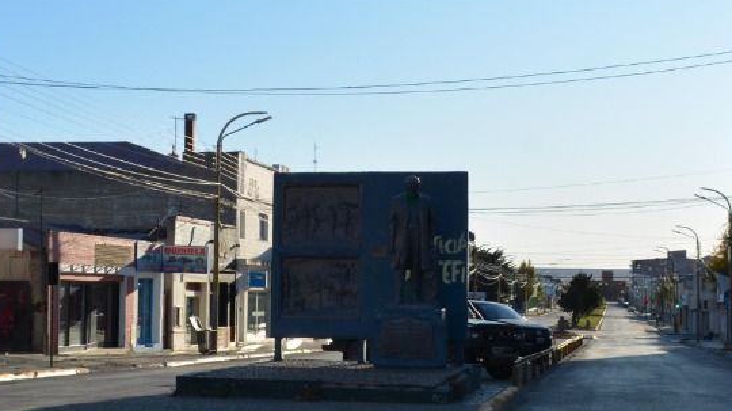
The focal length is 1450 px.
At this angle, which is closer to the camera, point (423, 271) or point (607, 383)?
point (423, 271)

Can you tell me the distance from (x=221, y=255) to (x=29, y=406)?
4405cm

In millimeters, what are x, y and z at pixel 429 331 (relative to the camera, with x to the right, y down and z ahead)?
(1051, 2103, 24466)

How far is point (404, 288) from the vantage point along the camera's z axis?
24663 millimetres

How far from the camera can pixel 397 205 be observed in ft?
80.2

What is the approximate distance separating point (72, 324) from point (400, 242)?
2923 cm

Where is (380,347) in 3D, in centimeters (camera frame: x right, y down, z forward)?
(24, 241, 2480)

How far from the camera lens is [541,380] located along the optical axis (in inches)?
1250

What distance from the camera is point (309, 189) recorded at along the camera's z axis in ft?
85.1

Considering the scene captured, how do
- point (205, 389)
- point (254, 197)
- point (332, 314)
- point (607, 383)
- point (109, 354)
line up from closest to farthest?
point (205, 389) → point (332, 314) → point (607, 383) → point (109, 354) → point (254, 197)

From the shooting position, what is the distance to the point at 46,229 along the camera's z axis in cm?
4924

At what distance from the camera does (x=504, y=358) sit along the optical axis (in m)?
31.9

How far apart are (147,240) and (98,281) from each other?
628cm

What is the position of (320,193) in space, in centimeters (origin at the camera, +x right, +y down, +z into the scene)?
(-81, -22, 2592)

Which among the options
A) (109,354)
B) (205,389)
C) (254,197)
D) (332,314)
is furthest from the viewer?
(254,197)

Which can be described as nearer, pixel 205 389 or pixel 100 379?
pixel 205 389

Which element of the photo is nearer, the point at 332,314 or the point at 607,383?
the point at 332,314

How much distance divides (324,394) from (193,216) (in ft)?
148

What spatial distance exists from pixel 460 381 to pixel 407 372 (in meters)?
1.18

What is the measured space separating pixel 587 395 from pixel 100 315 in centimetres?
3040

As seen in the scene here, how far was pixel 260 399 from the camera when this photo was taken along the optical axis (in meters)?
21.2

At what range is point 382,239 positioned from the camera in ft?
83.8

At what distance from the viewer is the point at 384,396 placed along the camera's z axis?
21.0 m
